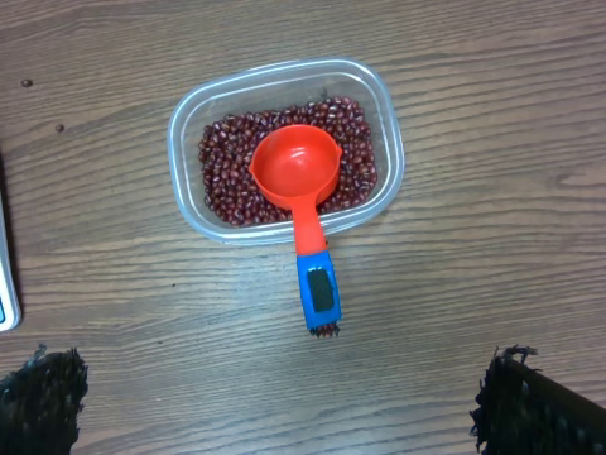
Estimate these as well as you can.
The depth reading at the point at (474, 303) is 33.9 cm.
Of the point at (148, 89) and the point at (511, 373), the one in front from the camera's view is the point at (511, 373).
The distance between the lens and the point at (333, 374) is 34.2 cm.
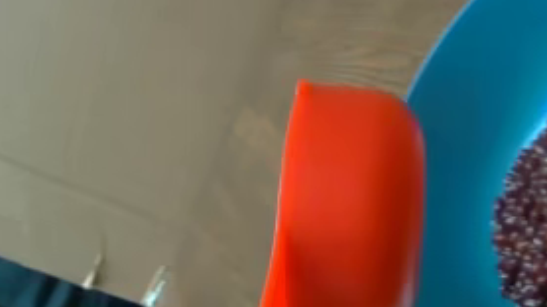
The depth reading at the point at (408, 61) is 56.4 cm.
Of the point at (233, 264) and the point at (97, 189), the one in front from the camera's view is the point at (233, 264).
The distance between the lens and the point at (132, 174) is 101.6 cm.
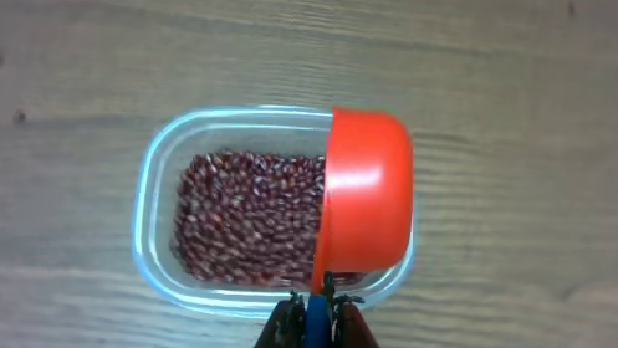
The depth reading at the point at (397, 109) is 33.0 cm.
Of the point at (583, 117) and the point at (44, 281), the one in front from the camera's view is the point at (44, 281).
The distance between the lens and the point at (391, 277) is 22.1 cm.
